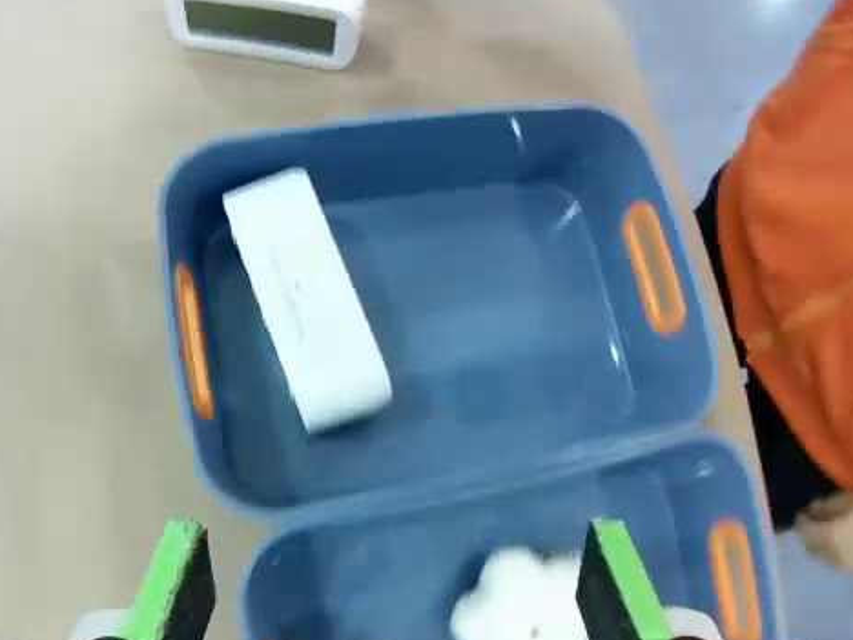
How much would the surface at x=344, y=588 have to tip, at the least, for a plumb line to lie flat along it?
about 90 degrees
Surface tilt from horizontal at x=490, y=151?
about 87 degrees
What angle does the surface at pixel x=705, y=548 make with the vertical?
about 5 degrees
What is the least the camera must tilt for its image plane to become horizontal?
about 19 degrees
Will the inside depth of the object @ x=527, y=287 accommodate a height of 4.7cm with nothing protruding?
yes
